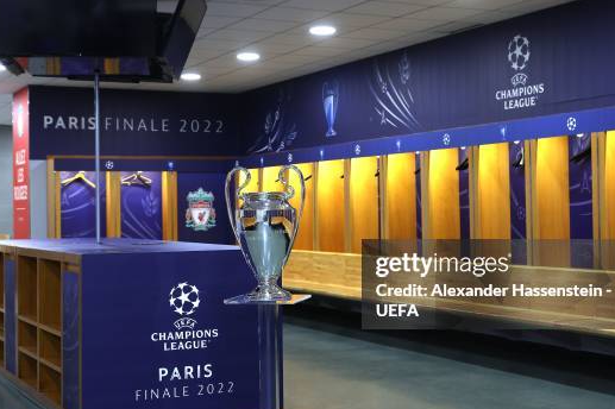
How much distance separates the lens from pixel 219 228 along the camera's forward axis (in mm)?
13415

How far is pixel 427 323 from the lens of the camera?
28.4ft

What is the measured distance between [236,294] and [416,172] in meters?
4.33

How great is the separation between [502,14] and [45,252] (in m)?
4.63

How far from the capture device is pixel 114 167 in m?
12.6

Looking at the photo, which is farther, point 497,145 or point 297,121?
point 297,121

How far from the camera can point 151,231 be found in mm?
13170

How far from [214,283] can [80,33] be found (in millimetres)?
2047

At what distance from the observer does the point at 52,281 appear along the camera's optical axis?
6.41 metres

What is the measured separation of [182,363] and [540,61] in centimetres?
444

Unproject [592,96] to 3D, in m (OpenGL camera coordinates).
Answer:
(2.36, 0.89, -7.68)

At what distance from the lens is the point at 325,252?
1108 cm

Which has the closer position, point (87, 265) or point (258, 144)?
point (87, 265)

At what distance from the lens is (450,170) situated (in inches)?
365

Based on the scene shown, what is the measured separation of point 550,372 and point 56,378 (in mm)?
3862

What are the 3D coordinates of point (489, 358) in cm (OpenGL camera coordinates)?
(161, -137, -822)

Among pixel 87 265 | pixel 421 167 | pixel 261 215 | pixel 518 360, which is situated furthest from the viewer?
pixel 421 167

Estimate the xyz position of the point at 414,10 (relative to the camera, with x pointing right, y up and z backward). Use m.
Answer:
(0.94, 1.71, -8.16)

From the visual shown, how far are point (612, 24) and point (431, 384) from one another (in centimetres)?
326

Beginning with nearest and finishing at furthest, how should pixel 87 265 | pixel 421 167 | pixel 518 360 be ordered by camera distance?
pixel 87 265 → pixel 518 360 → pixel 421 167

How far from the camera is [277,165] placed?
12175 mm

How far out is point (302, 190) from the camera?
4.04 metres

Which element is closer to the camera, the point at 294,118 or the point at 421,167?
the point at 421,167
